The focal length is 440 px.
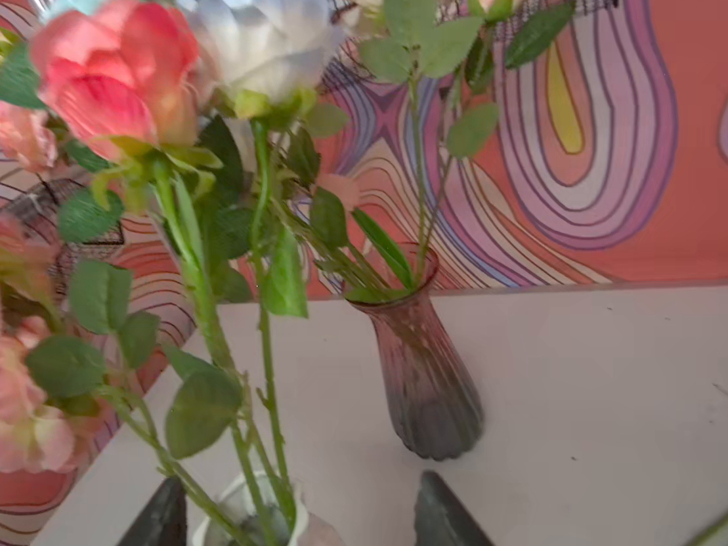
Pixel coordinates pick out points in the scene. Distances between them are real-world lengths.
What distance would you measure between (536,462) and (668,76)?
1.380 feet

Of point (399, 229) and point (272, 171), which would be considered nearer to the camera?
point (272, 171)

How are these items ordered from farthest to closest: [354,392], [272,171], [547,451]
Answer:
[354,392] > [547,451] > [272,171]

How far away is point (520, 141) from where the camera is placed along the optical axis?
0.624 m

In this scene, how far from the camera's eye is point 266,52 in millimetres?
175

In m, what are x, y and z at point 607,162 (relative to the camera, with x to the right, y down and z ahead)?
(0.300, -0.133, 0.608)

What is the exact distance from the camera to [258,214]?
0.214 metres

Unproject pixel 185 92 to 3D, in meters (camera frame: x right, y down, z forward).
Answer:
(-0.073, -0.069, 0.166)

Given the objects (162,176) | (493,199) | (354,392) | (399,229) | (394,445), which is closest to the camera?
(162,176)

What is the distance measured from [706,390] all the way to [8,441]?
0.596m

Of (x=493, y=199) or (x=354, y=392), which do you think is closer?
(x=354, y=392)

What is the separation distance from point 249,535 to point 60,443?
12.1cm

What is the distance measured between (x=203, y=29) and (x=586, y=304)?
1.991 feet

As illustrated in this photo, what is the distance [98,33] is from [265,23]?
64mm

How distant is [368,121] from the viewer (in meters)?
0.669

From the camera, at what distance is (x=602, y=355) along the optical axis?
57.6 cm

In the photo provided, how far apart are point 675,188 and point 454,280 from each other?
30.6 centimetres

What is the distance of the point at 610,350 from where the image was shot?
0.577m

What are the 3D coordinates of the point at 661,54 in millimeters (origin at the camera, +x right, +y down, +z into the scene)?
(319, -227, 530)

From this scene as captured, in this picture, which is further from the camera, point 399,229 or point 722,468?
point 399,229

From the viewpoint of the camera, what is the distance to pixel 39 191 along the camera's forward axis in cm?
64.8

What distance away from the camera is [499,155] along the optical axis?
642 mm

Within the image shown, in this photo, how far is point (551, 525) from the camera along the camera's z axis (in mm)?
447
